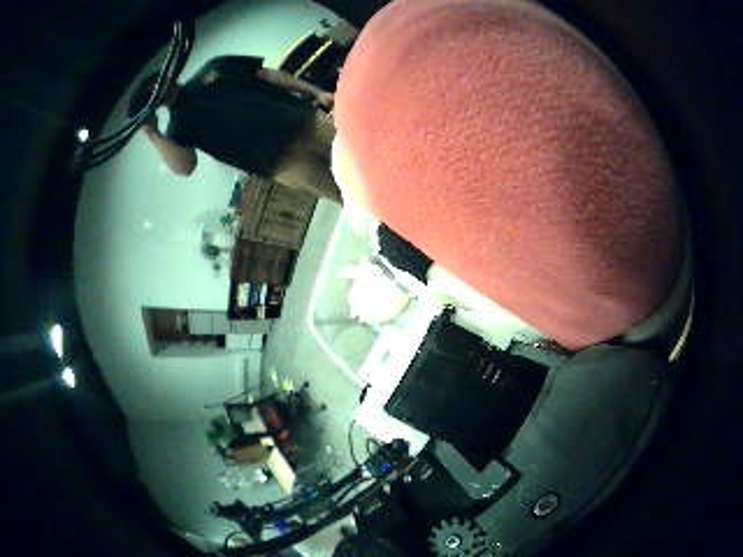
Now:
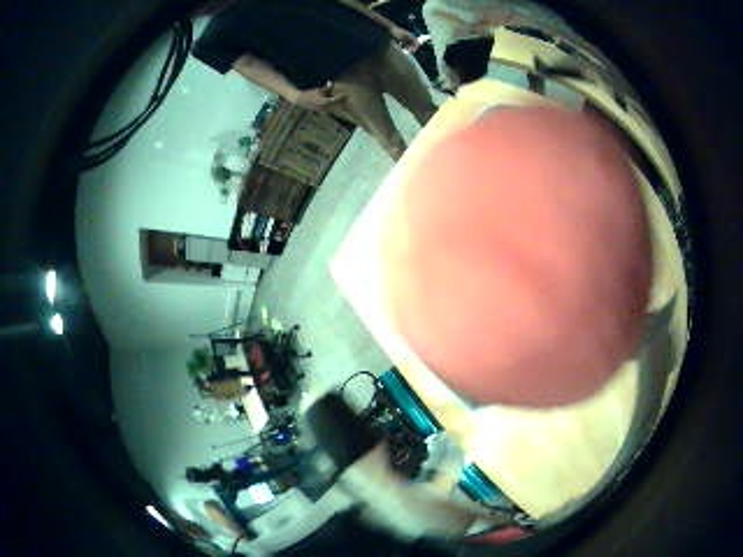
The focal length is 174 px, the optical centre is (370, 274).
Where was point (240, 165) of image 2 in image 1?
[226, 242]
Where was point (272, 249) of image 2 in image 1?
[270, 313]
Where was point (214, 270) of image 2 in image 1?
[219, 341]
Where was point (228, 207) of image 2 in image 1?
[222, 281]
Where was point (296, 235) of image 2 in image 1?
[289, 296]
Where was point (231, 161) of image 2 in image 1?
[217, 238]
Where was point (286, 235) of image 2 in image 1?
[281, 298]
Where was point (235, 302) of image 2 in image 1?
[244, 370]
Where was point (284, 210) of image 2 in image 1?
[273, 275]
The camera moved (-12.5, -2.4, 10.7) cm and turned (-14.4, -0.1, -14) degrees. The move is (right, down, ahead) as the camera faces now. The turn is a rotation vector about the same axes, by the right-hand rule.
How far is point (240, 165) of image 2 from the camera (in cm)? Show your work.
Same point in image 1: (226, 242)
Lens distortion: too large to triangulate
Depth by eye: about 144.2 cm
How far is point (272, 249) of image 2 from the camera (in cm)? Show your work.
Same point in image 1: (270, 313)
Lens distortion: too large to triangulate
Depth by eye: about 237.1 cm
